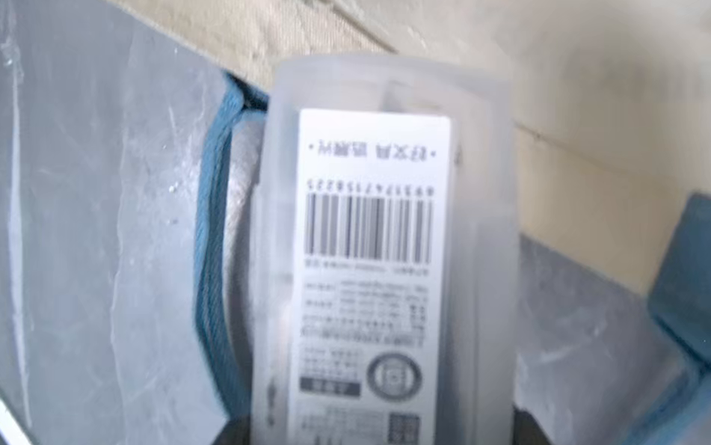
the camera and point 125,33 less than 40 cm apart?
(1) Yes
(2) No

(1)

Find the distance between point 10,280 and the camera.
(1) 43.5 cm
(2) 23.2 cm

(2)

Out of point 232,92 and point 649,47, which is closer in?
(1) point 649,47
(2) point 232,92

(1)

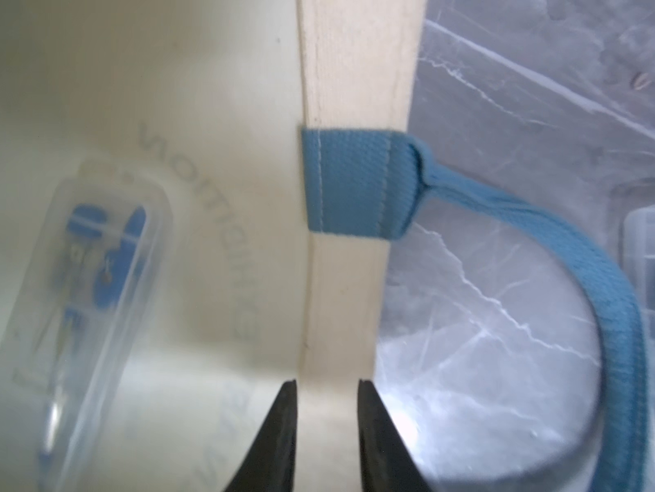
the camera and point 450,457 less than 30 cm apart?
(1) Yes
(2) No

(1)

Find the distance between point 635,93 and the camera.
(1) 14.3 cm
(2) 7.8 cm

(1)

